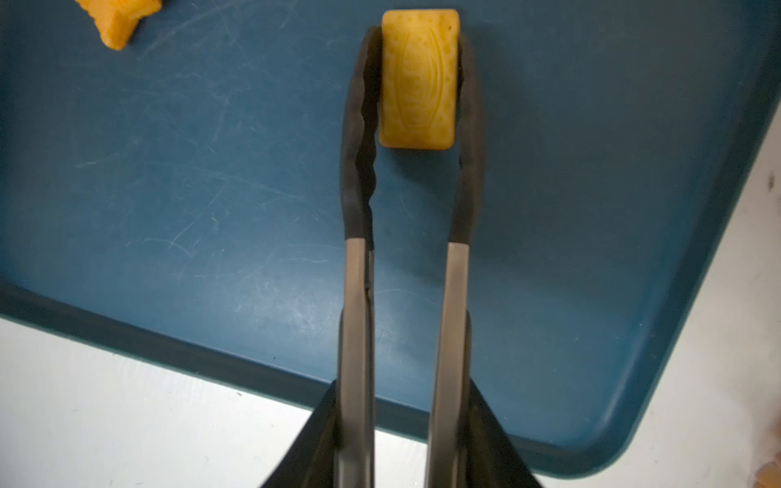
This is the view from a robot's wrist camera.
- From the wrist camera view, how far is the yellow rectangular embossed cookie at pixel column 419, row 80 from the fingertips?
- ~119mm
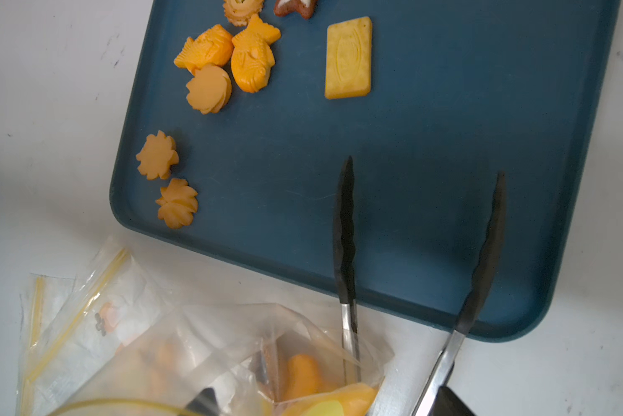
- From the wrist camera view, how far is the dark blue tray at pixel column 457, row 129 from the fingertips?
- ~192mm
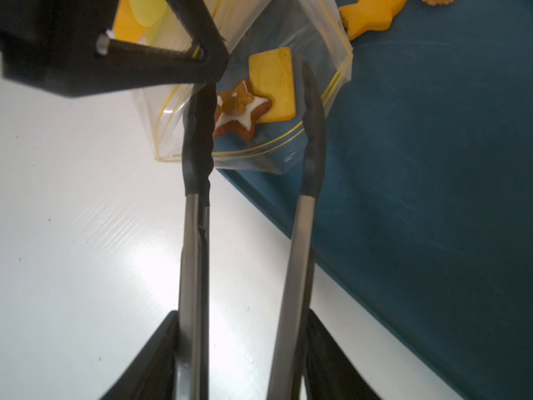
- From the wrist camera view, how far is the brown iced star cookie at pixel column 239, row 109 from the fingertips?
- ~144mm
